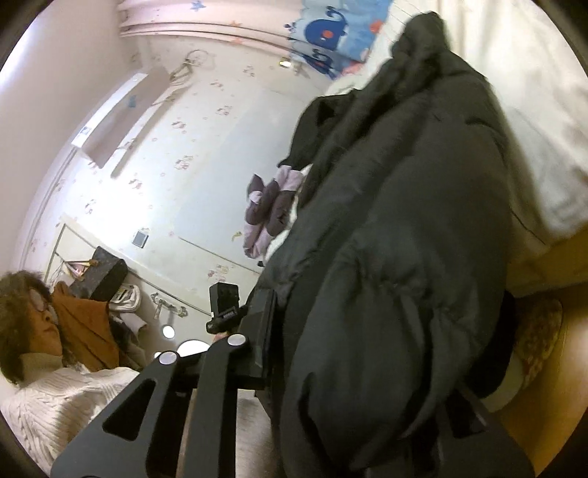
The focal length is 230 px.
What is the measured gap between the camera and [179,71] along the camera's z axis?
140.6cm

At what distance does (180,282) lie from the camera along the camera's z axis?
1102 mm

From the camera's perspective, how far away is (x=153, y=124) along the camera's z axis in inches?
50.65

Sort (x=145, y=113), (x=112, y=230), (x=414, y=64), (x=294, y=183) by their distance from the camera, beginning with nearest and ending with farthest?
(x=414, y=64)
(x=294, y=183)
(x=112, y=230)
(x=145, y=113)

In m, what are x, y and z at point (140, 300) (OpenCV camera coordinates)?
(-0.812, 0.324, 0.981)

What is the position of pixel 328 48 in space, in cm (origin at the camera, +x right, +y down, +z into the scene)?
(20.1, -108.0, 92.8)

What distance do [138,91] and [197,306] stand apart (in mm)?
1542

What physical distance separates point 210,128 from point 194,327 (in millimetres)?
1276

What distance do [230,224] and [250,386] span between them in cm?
120.6

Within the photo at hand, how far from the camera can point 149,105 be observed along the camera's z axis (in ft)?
4.116

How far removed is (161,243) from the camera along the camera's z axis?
3.680 feet

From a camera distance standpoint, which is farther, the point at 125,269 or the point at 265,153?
the point at 265,153

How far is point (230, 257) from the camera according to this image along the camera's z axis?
1.176 metres

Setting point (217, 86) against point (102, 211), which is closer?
point (102, 211)

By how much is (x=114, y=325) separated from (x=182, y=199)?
80.6cm

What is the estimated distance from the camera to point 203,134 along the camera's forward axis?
1.337 meters

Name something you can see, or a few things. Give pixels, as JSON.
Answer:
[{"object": "cream knit sweater", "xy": [48, 404]}]

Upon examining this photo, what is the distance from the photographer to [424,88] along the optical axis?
16.4cm
